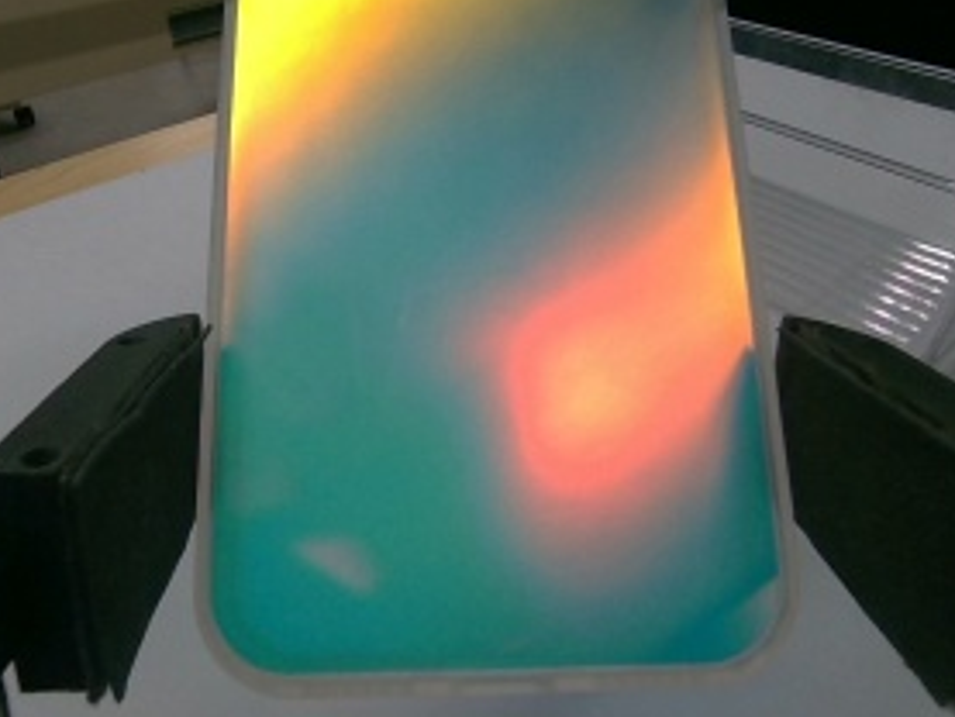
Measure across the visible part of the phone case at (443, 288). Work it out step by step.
Real size ≈ 6.8 cm
Edges: (217, 295), (747, 279)
Apparent size = √((747 − 217)² + (295 − 279)²) = 530 px
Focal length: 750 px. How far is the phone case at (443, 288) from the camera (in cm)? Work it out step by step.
Depth = focal length × real size ÷ apparent size = 750 × 6.8 ÷ 530 = 9.6 cm
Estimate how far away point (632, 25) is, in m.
0.11
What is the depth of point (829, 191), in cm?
35.8
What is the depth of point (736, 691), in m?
0.18
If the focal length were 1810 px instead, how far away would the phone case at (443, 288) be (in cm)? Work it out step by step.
Depth = focal length × real size ÷ apparent size = 1810 × 6.8 ÷ 530 = 23.2 cm
